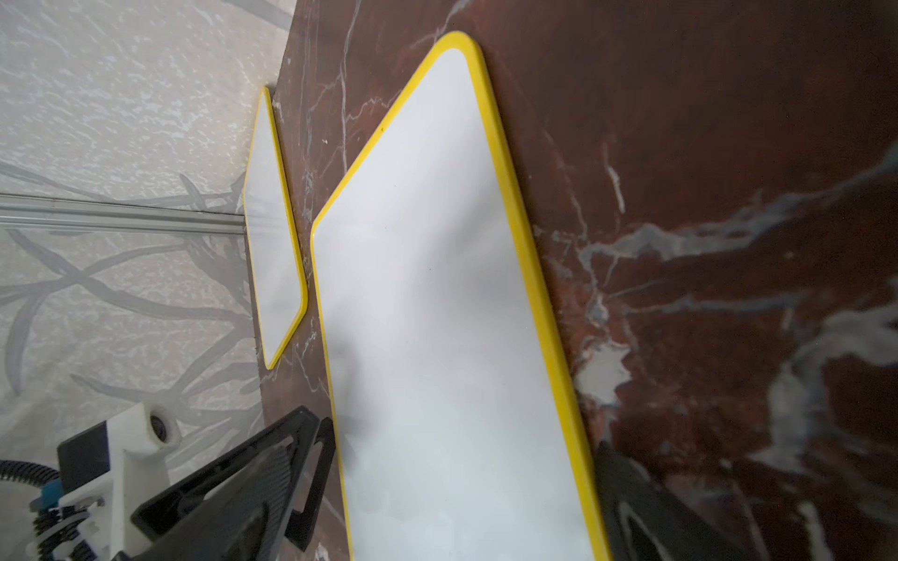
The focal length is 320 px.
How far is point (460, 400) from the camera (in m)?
0.14
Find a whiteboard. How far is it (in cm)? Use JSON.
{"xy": [276, 262], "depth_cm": 38.2}
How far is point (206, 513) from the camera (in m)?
0.07
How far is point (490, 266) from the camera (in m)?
0.12
